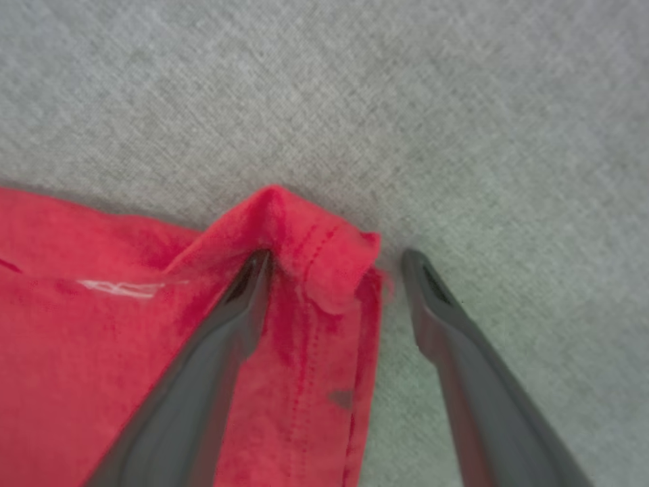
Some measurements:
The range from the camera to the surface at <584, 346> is 4.0 in.
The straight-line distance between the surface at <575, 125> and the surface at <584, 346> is 2.7 in.
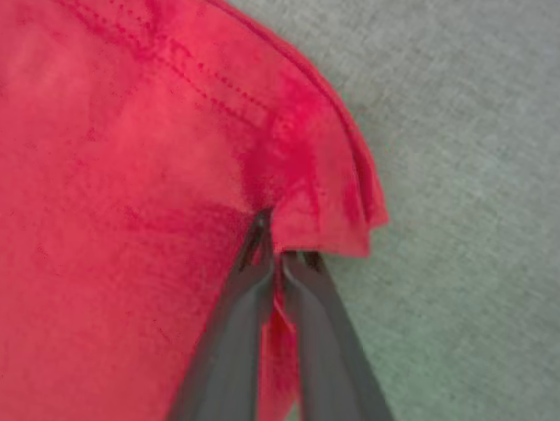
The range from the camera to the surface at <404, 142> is 3.4 in.
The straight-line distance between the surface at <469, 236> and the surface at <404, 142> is 1.2 in.
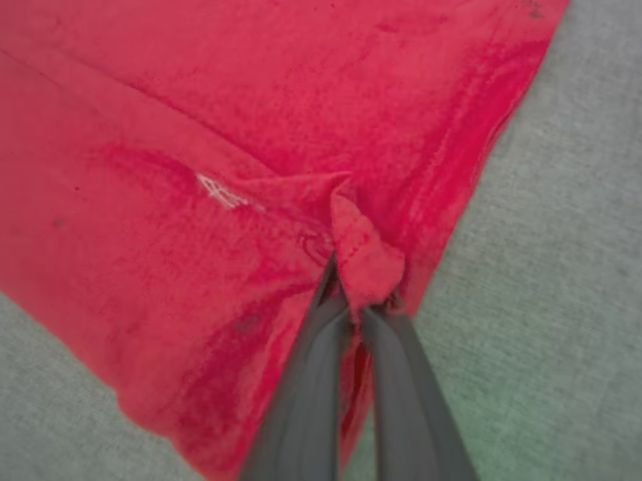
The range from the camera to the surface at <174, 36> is 5.0 in.
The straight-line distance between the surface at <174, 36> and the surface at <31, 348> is 4.9 in.
